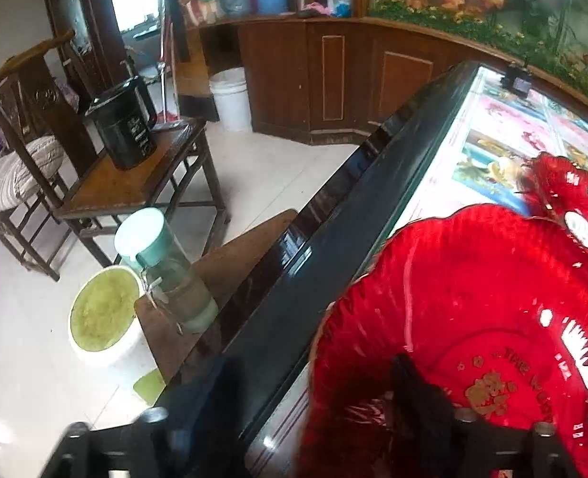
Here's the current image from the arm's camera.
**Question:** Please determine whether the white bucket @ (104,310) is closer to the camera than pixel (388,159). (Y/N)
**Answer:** N

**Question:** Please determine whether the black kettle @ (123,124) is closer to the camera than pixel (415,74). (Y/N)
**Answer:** Y

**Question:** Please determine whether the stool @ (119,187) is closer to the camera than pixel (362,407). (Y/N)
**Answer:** N

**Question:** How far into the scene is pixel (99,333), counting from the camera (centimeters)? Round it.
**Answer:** Looks like 54 centimeters.

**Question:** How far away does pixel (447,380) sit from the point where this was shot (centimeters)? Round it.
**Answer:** It's about 11 centimeters away.

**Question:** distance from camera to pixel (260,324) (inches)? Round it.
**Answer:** Its depth is about 5 inches.

